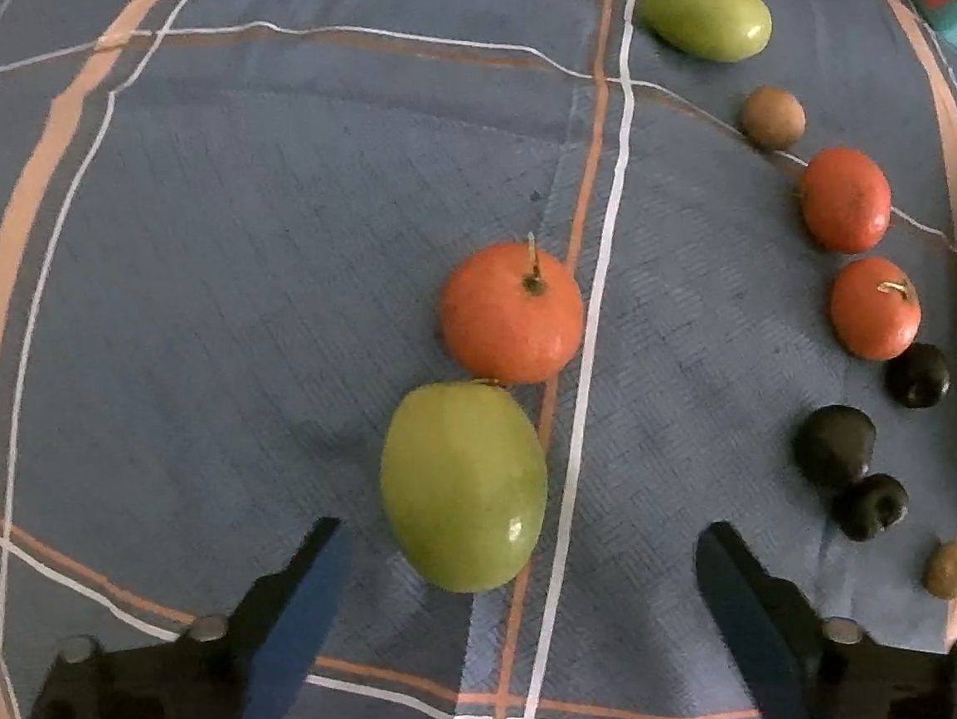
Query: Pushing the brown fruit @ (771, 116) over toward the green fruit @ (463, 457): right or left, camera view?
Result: Left
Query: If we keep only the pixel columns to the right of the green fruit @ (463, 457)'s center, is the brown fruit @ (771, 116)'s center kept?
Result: Yes
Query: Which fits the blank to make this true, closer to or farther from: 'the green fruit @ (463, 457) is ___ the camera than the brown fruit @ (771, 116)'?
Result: Closer to
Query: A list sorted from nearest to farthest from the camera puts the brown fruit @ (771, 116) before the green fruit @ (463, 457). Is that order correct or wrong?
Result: Wrong
